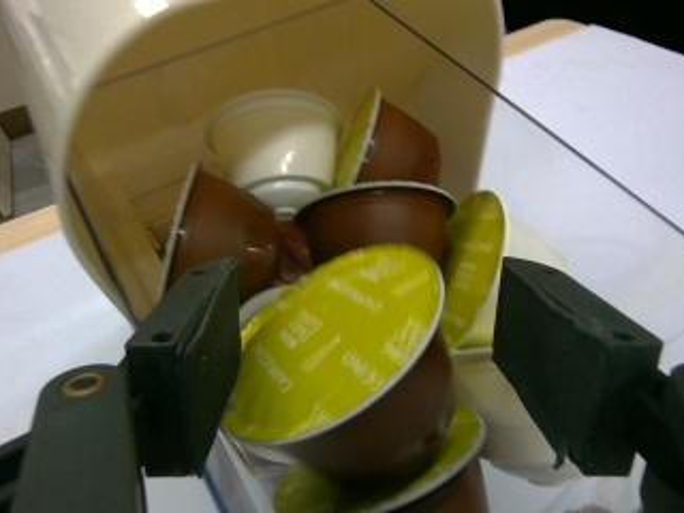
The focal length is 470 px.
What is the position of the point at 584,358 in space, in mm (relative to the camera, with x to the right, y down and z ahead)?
(37, 16, 72)

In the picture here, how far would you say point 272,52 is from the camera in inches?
6.35

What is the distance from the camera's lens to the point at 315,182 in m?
0.16

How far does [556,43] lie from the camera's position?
0.53 meters

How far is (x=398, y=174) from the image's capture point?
0.15 m

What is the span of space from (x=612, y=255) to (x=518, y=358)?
0.864 ft

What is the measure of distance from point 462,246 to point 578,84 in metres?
0.42

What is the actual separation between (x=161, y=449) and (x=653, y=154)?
0.43 m

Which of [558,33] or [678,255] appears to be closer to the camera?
[678,255]

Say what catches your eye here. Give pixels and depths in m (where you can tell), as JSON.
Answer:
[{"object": "yellow-green lid", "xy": [338, 345]}, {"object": "white capsule", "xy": [274, 140], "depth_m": 0.156}]

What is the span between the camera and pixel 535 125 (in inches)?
16.08

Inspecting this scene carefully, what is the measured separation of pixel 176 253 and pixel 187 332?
5.0 cm

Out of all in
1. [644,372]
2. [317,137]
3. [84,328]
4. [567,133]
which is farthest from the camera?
[567,133]

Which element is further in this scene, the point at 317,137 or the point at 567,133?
the point at 567,133

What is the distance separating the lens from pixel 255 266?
0.428 feet

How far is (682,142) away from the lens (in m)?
0.39

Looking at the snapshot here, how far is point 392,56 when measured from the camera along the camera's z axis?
16.1 centimetres

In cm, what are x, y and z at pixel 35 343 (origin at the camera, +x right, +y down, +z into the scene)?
(-20.0, 5.6, 29.5)
